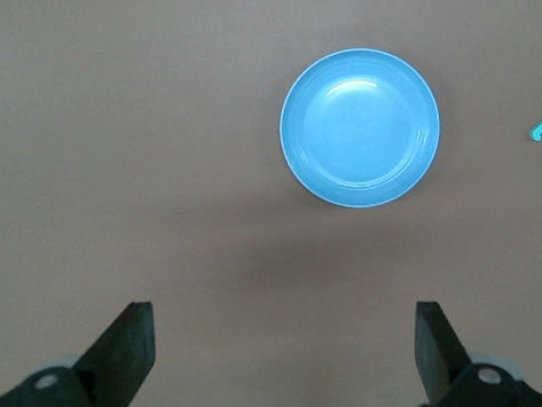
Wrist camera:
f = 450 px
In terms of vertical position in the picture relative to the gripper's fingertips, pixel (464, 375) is further down.
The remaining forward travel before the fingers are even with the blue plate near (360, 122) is 16 inches.
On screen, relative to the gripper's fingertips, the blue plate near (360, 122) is higher.
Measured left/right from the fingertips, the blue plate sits 3 inches to the right.
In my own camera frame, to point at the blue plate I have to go up.
